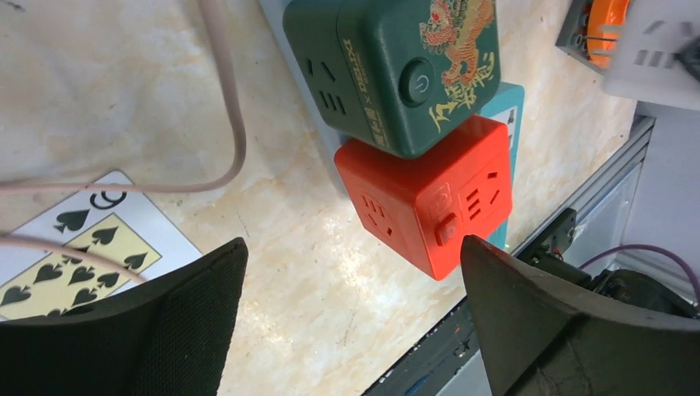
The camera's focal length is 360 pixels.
To make the pale blue power strip at <502, 109>'s bounding box enclose the card at <110, 224> as well, do you extend it on the left or right side?
Left
To narrow the gap between the pale blue power strip at <502, 109> and the card at <110, 224> by nudging only the card at <110, 224>, which side of the card at <110, 224> do you touch, right or left, in the camera's view?
Left
Trimming the image upward from its lower edge, which of the pale blue power strip at <502, 109> or the card at <110, 224> is the last to be trimmed off?
The pale blue power strip
